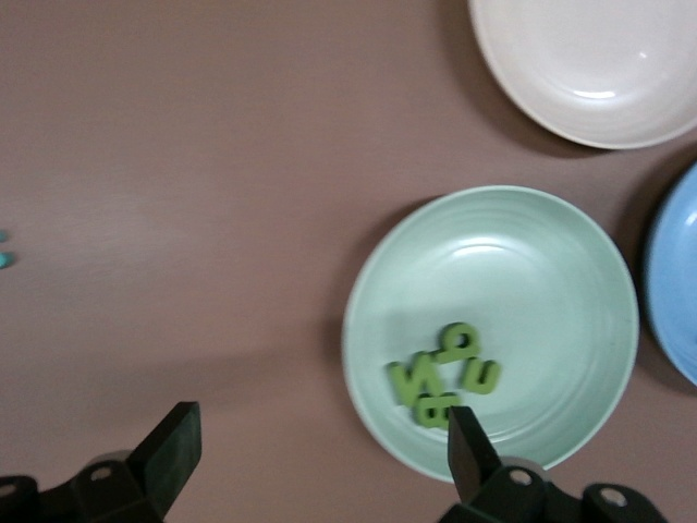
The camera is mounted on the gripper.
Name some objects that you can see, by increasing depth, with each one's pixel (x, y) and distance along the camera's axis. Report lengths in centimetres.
- green letter: [423, 376]; 28.3 cm
- white plate: [614, 74]; 28.6 cm
- green letter: [459, 341]; 29.0 cm
- green letter: [430, 412]; 29.3 cm
- green letter: [479, 377]; 29.4 cm
- light green plate: [549, 298]; 29.6 cm
- blue plate: [671, 274]; 29.6 cm

